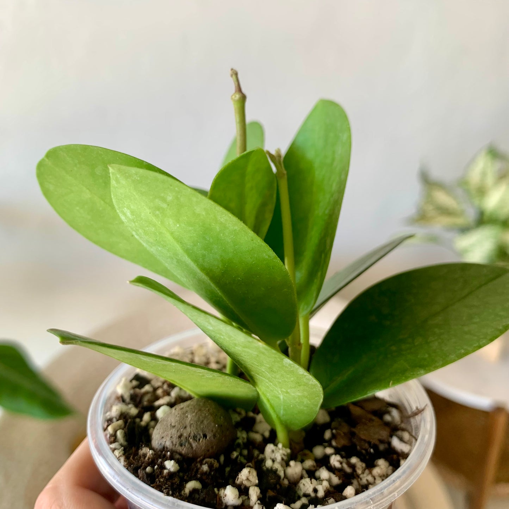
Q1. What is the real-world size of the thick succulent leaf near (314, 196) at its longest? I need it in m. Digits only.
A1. 0.064

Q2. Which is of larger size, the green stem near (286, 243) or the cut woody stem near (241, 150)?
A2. cut woody stem

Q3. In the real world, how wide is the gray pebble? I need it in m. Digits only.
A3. 0.024

